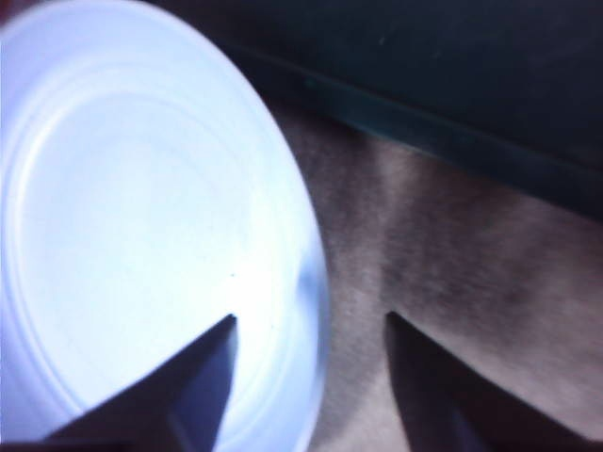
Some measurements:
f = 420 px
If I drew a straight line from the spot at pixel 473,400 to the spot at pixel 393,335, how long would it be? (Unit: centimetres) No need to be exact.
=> 3
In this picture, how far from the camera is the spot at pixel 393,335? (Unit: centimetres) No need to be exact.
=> 11
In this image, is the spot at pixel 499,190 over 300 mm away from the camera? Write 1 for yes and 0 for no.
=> 0
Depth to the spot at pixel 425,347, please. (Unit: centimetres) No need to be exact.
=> 10
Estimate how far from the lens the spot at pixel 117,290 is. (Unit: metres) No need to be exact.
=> 0.18
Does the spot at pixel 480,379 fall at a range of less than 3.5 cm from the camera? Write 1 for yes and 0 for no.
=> 0
